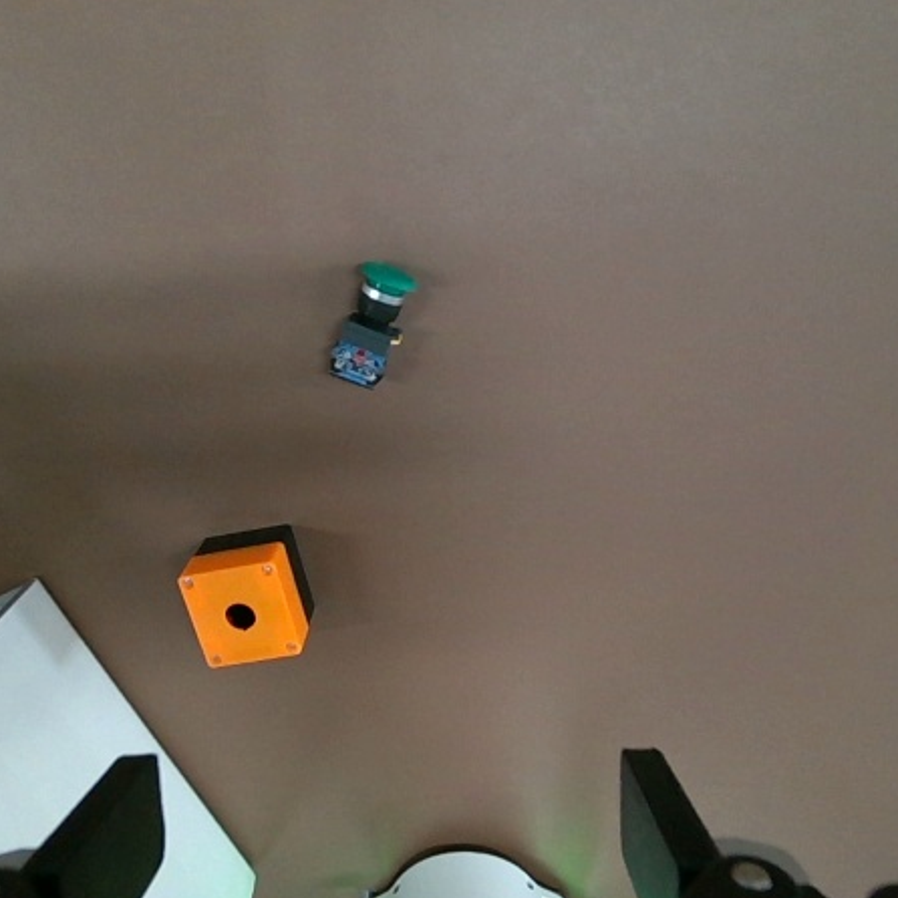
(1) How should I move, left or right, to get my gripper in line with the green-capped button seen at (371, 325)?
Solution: Left.
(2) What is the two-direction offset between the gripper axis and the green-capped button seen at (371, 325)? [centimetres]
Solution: Left: 3.4 cm, up: 12.1 cm.
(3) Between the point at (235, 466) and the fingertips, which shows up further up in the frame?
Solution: The point at (235, 466).
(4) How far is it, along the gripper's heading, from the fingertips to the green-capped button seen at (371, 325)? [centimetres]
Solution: About 37.9 cm.
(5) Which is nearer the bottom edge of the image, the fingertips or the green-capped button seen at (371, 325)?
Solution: The fingertips.
